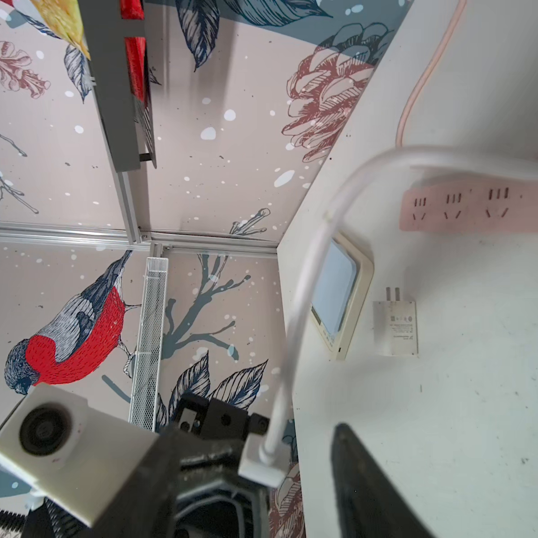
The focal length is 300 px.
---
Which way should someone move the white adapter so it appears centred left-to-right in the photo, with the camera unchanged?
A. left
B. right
A
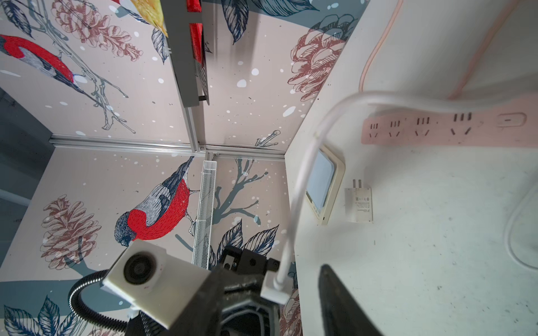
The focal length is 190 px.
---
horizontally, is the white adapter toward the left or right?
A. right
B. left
A
